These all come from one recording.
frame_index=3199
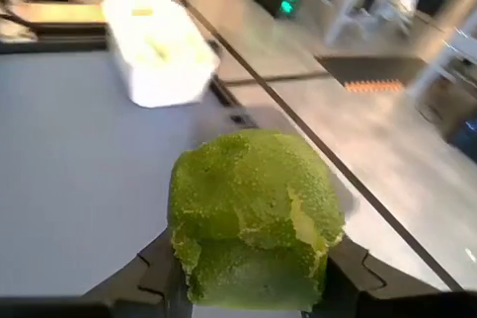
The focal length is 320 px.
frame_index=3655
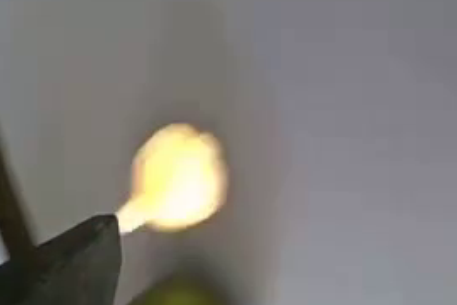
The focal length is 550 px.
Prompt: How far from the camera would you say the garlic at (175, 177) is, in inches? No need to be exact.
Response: 8 inches.

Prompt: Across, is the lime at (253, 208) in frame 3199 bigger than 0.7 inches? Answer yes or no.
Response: Yes.

